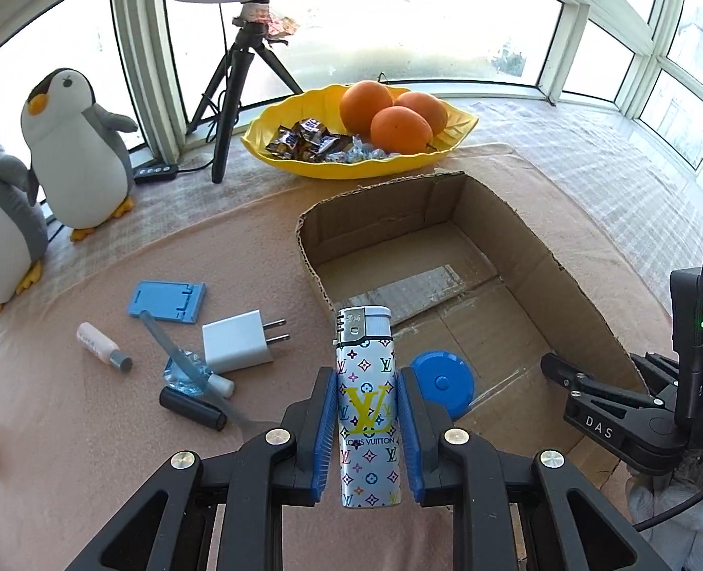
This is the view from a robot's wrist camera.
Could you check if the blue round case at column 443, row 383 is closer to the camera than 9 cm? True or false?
False

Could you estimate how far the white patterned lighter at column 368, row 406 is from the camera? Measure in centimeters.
10.6 cm, roughly.

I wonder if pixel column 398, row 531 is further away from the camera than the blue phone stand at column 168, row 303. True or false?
False

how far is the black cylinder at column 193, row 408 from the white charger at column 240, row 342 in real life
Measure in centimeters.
About 5.7 cm.

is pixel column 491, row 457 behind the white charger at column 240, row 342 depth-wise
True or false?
False

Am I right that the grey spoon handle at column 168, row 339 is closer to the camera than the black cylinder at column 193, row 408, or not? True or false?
False

